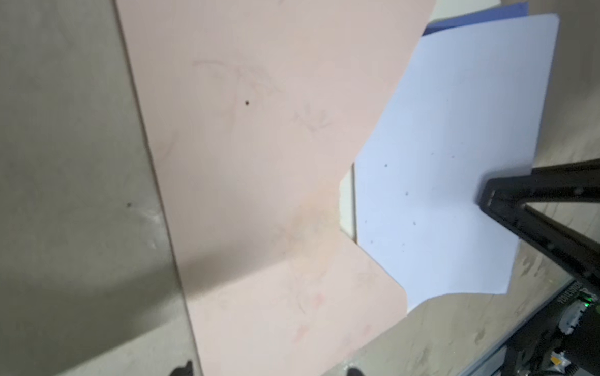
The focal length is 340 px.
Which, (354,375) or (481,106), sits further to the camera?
(481,106)

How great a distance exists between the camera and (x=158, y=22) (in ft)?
0.265

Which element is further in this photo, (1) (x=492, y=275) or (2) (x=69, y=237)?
(1) (x=492, y=275)

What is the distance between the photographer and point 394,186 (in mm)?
150

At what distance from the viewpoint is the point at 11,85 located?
6.7 centimetres

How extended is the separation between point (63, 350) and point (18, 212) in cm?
4.1

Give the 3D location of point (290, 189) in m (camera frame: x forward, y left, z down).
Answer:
(0.120, 0.004, 0.000)

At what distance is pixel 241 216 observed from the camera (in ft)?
0.364

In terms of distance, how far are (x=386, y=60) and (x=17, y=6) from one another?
0.355 ft

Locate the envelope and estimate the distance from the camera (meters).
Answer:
(262, 109), 0.104 meters

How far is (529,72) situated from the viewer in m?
0.170

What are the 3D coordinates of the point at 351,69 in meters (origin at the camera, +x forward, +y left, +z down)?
(0.119, -0.017, -0.038)

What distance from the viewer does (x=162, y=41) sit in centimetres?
8.3

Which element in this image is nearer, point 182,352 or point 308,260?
point 182,352

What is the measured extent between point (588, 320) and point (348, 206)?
0.330 meters

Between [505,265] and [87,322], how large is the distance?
22.8cm

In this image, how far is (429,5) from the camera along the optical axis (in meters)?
0.132

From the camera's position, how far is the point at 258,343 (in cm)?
13.4
